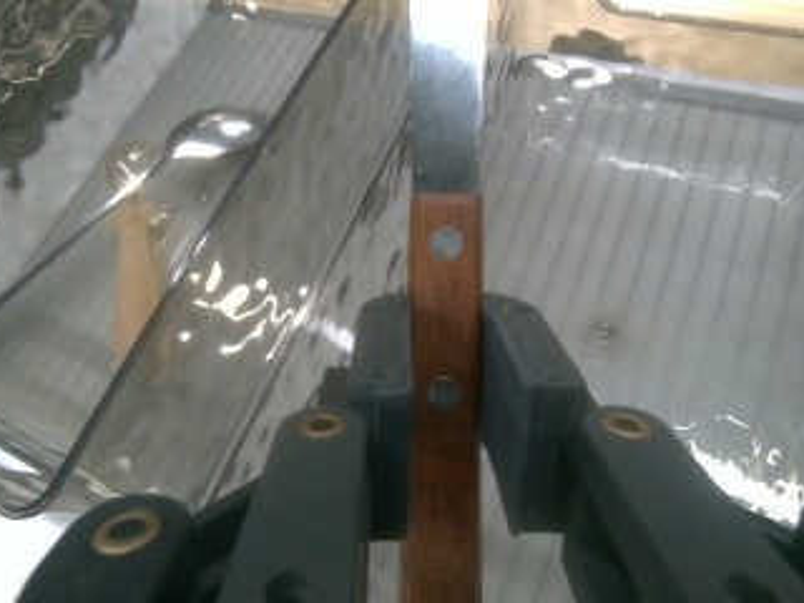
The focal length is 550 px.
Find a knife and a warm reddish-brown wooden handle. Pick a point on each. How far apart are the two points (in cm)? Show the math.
Knife: at (445, 54), depth ≈ 8.6 cm
Warm reddish-brown wooden handle: at (443, 541), depth ≈ 8.6 cm
Gap across the image ≈ 7.7 cm
Depth gap = 8.6 − 8.6 = 0.0 cm
Total distance = √(gap across the image² + depth gap²) = √(7.7² + 0.0²) = 7.7 cm
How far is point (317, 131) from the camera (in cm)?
19.7
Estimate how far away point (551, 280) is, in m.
0.217
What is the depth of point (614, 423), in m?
0.068
